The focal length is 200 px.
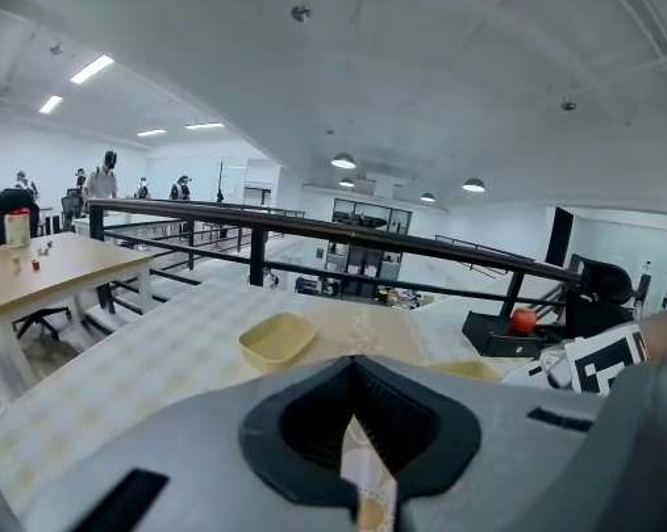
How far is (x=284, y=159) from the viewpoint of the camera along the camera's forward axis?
13.962 feet

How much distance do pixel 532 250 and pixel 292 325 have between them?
513.3cm

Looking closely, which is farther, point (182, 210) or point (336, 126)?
point (336, 126)

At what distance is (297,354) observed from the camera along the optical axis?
36.3 centimetres

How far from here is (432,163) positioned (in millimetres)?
4734

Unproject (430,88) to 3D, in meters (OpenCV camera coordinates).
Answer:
(1.511, -2.845, 2.283)

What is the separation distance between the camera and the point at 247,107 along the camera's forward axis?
7.442 ft

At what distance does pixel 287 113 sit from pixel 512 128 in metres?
4.24

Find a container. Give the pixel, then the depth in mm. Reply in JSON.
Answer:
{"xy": [276, 339], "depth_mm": 442}

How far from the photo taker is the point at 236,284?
2.308 ft

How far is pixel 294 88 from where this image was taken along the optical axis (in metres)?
2.66

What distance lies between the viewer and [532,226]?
316.5cm

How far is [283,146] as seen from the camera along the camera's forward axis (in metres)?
3.82

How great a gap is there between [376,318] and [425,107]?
13.083 feet

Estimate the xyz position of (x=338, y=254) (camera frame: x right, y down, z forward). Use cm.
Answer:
(20.3, -46.4, 773.1)

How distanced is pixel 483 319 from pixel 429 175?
20.576ft

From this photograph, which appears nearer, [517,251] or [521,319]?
[521,319]

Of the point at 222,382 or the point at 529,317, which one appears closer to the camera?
the point at 222,382
